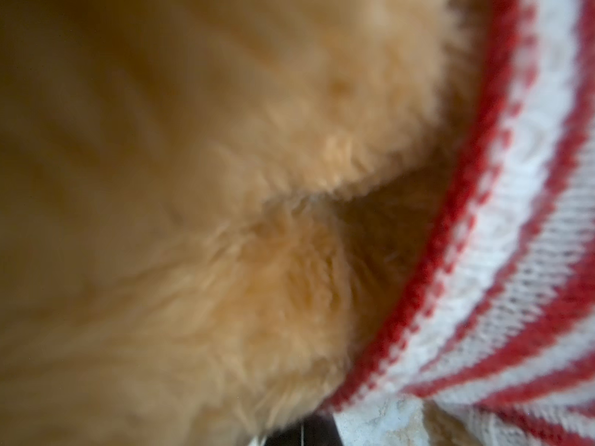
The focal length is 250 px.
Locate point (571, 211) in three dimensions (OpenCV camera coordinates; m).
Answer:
(0.052, -0.002, 0.046)

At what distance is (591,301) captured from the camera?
0.048 m

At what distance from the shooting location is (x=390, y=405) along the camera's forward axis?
20.2 cm

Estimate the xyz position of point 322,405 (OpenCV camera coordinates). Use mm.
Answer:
(7, 47, 66)

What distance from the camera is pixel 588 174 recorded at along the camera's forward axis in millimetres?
45

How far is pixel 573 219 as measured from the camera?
4.6cm

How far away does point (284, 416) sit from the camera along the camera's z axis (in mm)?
60

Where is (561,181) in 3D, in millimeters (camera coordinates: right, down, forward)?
(49, -7, 46)

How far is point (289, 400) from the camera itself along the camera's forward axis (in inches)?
2.35

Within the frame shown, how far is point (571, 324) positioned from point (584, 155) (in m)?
0.033

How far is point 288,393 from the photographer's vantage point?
6.0 cm

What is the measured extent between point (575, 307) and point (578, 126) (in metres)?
0.033

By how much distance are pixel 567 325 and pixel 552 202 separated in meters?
0.026

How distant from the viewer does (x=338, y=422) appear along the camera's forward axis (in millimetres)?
177

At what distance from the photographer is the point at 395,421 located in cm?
20.0
